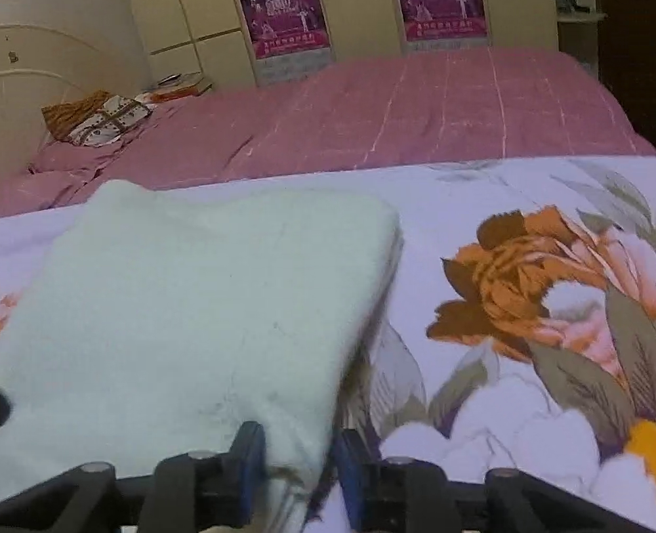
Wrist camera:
Q1. Estimate the camera's range to the pink bed located at column 412, row 121.
[A] 1.15 metres
[B] 0.58 metres
[C] 4.44 metres
[D] 2.26 metres
A1. A

Q2. does the surface at column 586, row 259 sit further than 0.29 metres away from the lens
[A] Yes
[B] No
A2. B

Q3. Which is the more distant of the floral bedspread located at column 609, row 338 and the surface at column 395, row 486?
[A] the surface at column 395, row 486
[B] the floral bedspread located at column 609, row 338
A3. B

Q4. Compare the depth of the surface at column 58, row 83 and the cream knit garment located at column 196, row 323. Which is farther?
[A] the cream knit garment located at column 196, row 323
[B] the surface at column 58, row 83
A4. B

Q5. For this image, is the surface at column 29, row 65 less than 4 metres away from the camera?
[A] No
[B] Yes
A5. B

